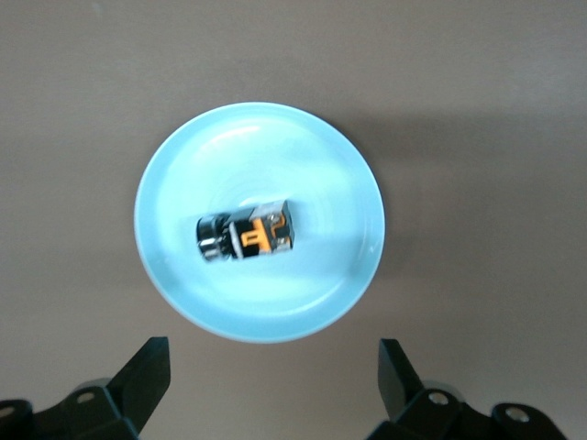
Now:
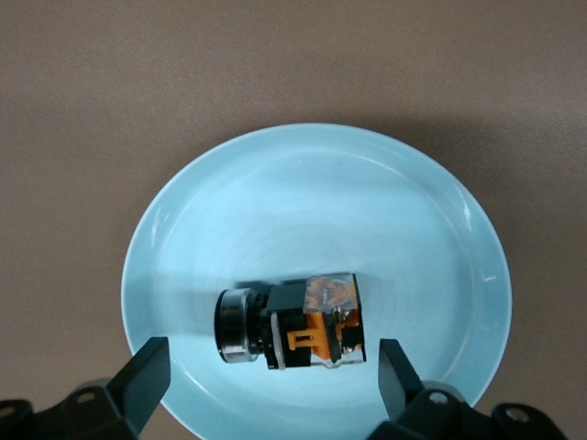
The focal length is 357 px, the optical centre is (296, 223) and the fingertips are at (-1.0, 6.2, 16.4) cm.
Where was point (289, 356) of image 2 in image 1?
[245, 250]
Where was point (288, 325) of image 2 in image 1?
[241, 229]
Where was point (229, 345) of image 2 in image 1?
[208, 250]
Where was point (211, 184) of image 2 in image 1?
[188, 148]
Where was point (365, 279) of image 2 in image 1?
[294, 203]
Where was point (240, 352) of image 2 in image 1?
[215, 254]
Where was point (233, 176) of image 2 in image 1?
[202, 141]
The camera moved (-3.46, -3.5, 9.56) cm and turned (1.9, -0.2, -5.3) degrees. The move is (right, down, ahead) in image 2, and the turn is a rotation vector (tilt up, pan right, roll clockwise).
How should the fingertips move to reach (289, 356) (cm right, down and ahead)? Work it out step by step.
Match in image 1: (245, 250)
Lens distortion: small
With the camera's turn undone = (245, 250) rotated by (-1.9, 0.2, 5.3) degrees = (243, 257)
Parallax in y = 257 - 356 = -99 px
Pixels from centre = 257 - 223 = 34 px
Depth = (focal length * move down - pixels from centre * move ahead) / parallax = (357 * (-3.5) - 34 * 9.56) / (-99) = (-1249.5 - 325.04) / (-99) = -1574.54 / (-99) = 15.9 cm
Right of the camera = (x - centre x) * depth / focal length = (289 - 296) * 15.9 / 357 = -0.3 cm
Down from the camera = (y - centre y) * depth / focal length = (356 - 223) * 15.9 / 357 = 5.9 cm
Offset = (right, down, depth) - fingertips = (-0.3, 5.9, 15.9) - (-1.0, 6.2, 16.4) = (0.7, -0.3, -0.5) cm
Would the fingertips close on that exact spot? yes
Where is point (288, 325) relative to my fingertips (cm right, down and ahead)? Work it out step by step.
Match in image 1: (241, 229)
Lens distortion: small
With the camera's turn undone = (241, 229) rotated by (-1.9, 0.2, 5.3) degrees = (241, 236)
Parallax in y = 236 - 325 = -89 px
Pixels from centre = 236 - 223 = 13 px
Depth = (focal length * move down - pixels from centre * move ahead) / parallax = (357 * (-3.5) - 13 * 9.56) / (-89) = (-1249.5 - 124.28) / (-89) = -1373.78 / (-89) = 15.4 cm
Right of the camera = (x - centre x) * depth / focal length = (288 - 296) * 15.4 / 357 = -0.3 cm
Down from the camera = (y - centre y) * depth / focal length = (325 - 223) * 15.4 / 357 = 4.4 cm
Offset = (right, down, depth) - fingertips = (-0.3, 4.4, 15.4) - (-1.0, 6.2, 16.4) = (0.7, -1.8, -1.0) cm
Would the fingertips close on that exact spot? no
